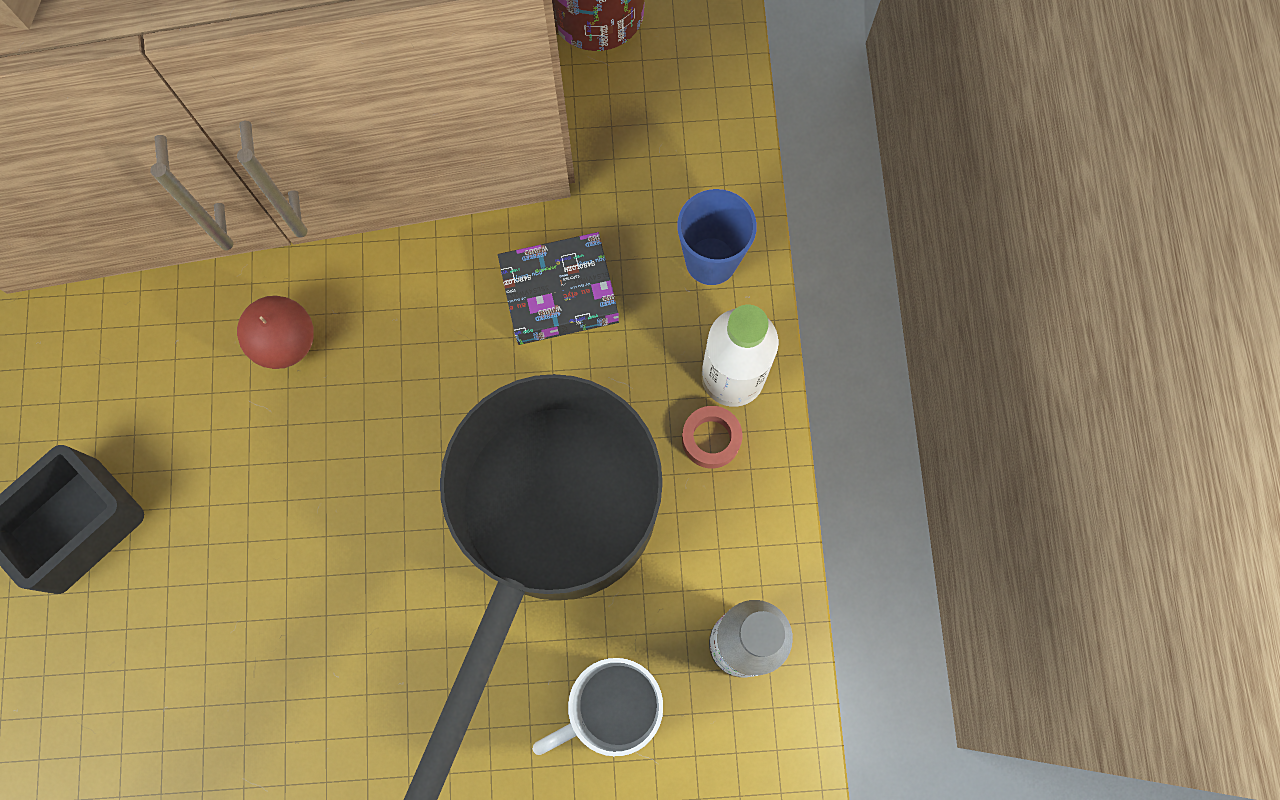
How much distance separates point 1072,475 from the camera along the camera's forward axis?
1150 mm

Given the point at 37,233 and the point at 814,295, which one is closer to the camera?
the point at 37,233

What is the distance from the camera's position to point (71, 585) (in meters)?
0.95

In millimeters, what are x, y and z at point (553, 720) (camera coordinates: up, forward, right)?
(-258, 927, -70)

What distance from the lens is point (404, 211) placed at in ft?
3.29

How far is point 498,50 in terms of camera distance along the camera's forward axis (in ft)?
2.58

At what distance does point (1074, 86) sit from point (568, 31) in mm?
476

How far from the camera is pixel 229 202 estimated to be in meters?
0.93

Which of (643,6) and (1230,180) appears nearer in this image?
(1230,180)

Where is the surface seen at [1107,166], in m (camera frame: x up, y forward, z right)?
(0.207, 1.023, 0.415)

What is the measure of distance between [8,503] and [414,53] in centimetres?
49.9

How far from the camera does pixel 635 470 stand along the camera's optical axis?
0.97 meters

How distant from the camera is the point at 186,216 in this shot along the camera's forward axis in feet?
3.07

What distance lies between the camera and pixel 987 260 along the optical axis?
136.7 cm

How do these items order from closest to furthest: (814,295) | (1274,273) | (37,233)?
(1274,273) < (37,233) < (814,295)

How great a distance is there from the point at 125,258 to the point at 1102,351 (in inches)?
34.38

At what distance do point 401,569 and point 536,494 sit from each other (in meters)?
0.13
